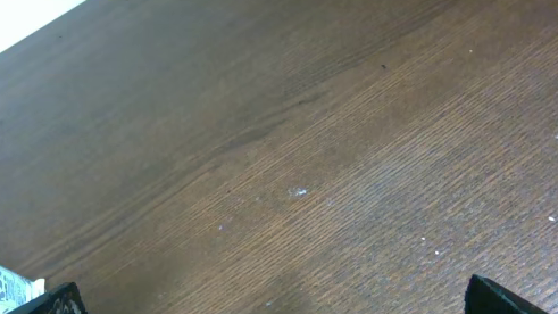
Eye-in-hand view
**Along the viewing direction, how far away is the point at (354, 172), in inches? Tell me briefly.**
The distance from the camera to the point at (354, 172) is 9.5 inches.

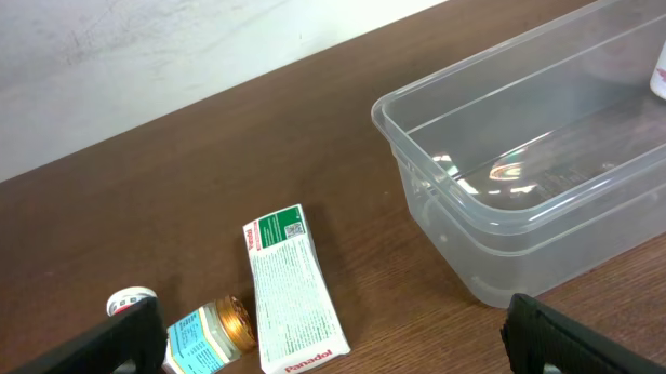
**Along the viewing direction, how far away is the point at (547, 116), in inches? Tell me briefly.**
The distance from the camera to the point at (547, 116) is 11.4 inches.

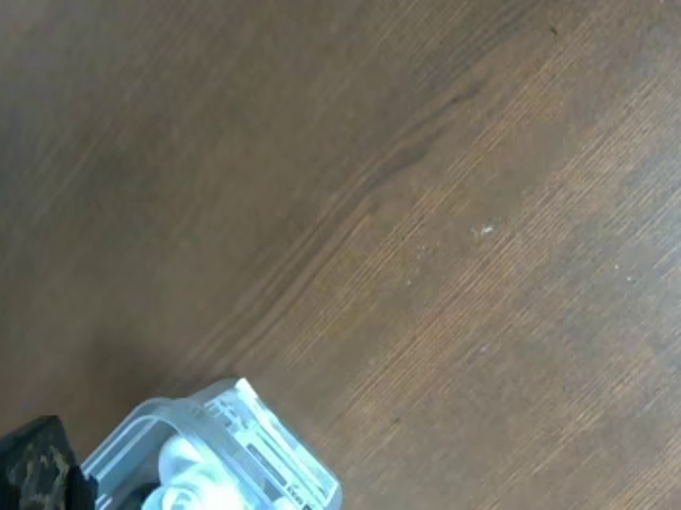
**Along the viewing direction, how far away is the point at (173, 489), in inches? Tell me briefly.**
The distance from the camera to the point at (173, 489) is 14.3 inches.

